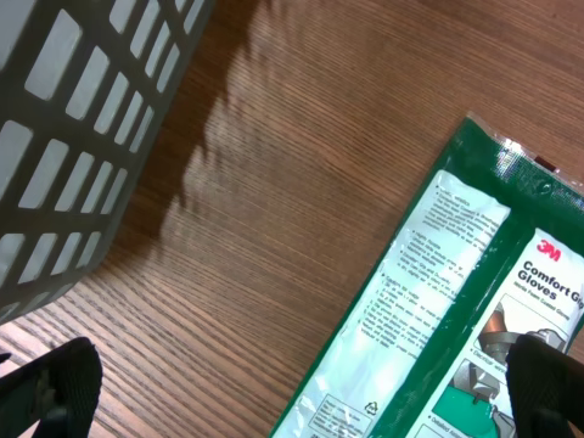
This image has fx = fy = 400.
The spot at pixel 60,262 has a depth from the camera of 20.0 cm.
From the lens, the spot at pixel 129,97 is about 19.6 cm away.
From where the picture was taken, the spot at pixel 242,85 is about 26.7 cm away.
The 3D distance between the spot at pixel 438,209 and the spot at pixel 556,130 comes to 10.2 cm.
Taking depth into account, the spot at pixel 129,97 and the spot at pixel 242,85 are 9.0 cm apart.
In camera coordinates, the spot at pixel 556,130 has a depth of 25.9 cm.
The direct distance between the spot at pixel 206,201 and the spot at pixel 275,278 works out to 6.8 cm.
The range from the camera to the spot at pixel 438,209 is 24.8 cm.
